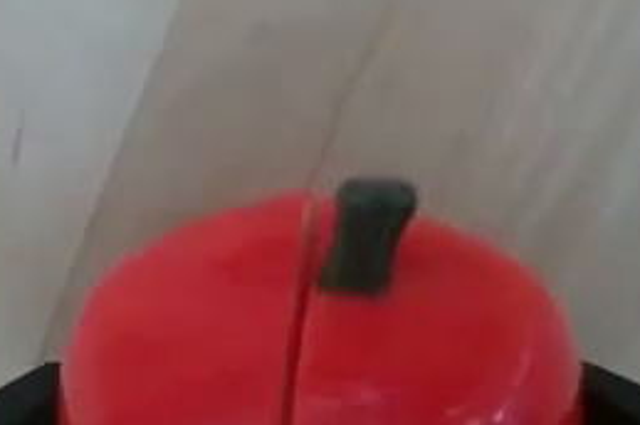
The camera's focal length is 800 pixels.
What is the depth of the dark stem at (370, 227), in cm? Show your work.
Physical size ≈ 1.2 cm
Opposite edges: (358, 294), (380, 180)
Size in the image = √((380 - 358)² + (294 - 180)²) = 116 px
Distance = focal length · physical size / size in the image = 800 · 1.2 / 116 = 8.3 cm
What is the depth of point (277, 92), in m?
0.113
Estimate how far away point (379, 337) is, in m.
0.081
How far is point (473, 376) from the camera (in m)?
0.080
